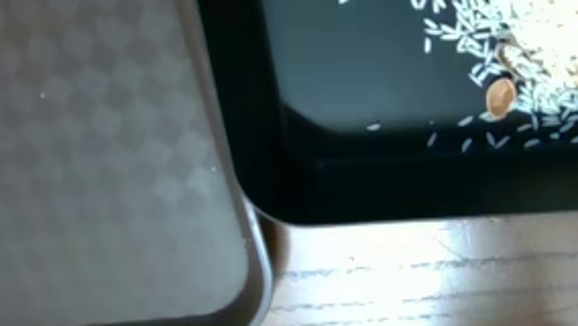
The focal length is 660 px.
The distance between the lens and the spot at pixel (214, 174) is 30 cm.
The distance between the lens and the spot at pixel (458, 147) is 26 cm.
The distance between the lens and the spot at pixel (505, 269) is 28 cm.
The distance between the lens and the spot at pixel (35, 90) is 30 cm.
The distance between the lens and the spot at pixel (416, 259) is 29 cm.
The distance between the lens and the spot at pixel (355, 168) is 28 cm.
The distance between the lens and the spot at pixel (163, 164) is 30 cm.
